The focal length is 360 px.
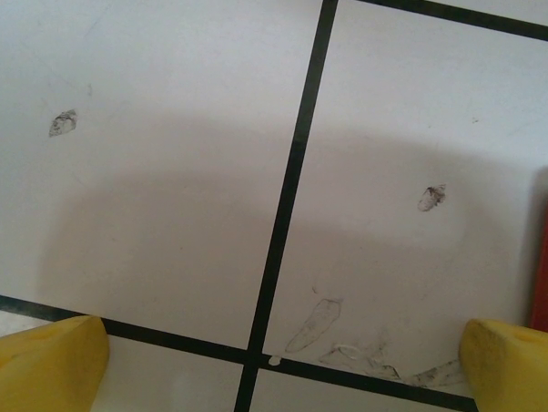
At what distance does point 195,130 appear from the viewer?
9.5 cm

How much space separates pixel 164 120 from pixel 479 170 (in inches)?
3.31

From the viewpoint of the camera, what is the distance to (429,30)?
9.4 cm

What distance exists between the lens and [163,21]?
95 mm

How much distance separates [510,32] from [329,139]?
56 millimetres

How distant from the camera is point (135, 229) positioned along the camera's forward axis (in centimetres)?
9.5

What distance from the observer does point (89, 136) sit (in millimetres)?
96

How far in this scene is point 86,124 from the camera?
0.314ft

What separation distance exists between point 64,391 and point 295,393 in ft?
0.179

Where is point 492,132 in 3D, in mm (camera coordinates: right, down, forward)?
(58, -19, 93)

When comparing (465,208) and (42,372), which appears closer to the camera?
(42,372)

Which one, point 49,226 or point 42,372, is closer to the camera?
point 42,372

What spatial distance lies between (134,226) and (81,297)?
0.93 inches

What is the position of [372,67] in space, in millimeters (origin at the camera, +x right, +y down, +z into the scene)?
(26, -36, 94)

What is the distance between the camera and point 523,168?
0.093 meters

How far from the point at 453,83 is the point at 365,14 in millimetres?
30

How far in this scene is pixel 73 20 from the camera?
0.314ft

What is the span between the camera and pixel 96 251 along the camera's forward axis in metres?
0.096

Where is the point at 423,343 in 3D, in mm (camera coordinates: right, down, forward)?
(39, 36, 94)

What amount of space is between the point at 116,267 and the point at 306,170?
0.056 m
